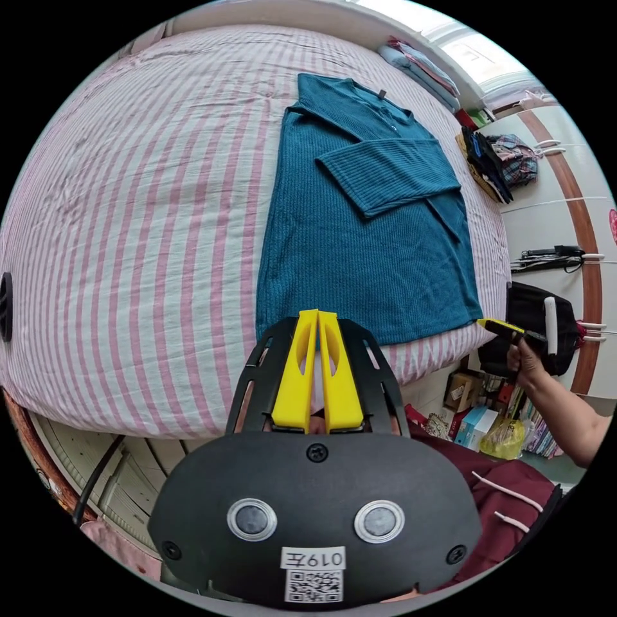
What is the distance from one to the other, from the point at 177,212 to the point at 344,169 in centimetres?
27.6

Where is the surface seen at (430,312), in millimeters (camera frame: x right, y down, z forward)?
(243, 1, 328)

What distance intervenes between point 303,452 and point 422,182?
1.689ft

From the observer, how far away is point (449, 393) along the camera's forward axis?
1530mm

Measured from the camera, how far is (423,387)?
138.4cm

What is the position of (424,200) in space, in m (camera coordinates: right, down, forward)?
(0.262, -0.263, 0.328)

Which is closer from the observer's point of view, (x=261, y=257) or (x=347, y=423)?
(x=347, y=423)

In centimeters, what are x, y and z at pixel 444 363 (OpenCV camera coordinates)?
(32.9, 12.7, 37.1)

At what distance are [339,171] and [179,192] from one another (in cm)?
25.2

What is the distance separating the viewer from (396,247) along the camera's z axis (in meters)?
0.30

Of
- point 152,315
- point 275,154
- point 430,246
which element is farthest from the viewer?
point 430,246

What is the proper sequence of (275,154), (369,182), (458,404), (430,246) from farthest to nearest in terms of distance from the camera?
(458,404) > (430,246) > (369,182) > (275,154)

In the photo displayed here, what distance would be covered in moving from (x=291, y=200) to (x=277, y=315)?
0.16 metres

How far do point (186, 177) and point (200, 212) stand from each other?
0.07 metres

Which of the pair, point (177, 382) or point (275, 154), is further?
point (275, 154)

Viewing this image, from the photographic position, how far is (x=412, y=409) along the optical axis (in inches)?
49.12

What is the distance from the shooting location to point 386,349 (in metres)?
0.29

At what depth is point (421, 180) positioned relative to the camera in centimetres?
32.1

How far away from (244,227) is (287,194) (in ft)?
0.25

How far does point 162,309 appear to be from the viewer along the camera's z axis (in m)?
0.18

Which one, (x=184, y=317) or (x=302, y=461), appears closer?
(x=302, y=461)

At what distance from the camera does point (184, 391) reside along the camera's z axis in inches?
7.36

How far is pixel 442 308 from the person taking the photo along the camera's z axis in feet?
1.14
